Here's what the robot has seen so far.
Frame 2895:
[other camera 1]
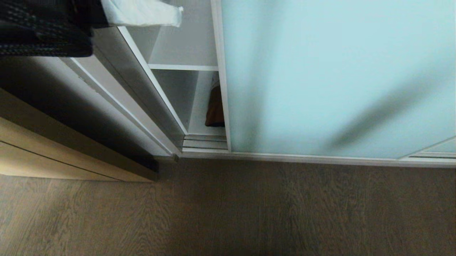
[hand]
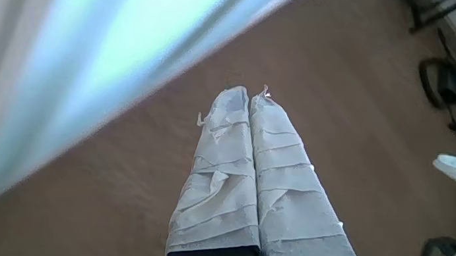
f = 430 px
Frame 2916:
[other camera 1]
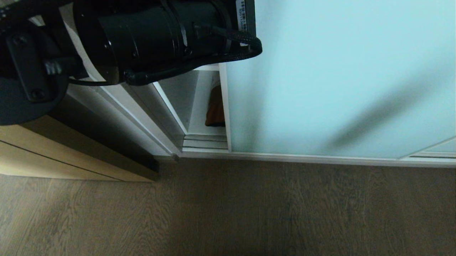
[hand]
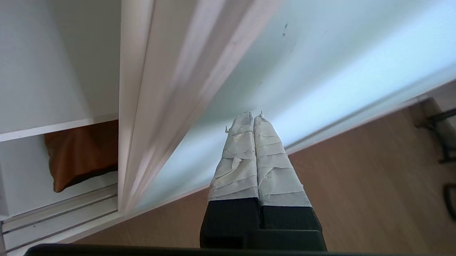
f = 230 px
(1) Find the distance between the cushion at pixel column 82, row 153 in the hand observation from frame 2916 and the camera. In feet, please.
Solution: Approximately 1.8 feet.
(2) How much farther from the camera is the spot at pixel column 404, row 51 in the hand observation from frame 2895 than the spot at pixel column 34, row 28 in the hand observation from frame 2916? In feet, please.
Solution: 5.8 feet.
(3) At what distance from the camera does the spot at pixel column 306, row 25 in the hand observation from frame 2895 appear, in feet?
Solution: Approximately 5.4 feet.
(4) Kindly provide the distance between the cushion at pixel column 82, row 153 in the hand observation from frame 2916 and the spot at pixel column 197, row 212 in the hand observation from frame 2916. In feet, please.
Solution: Approximately 1.4 feet.
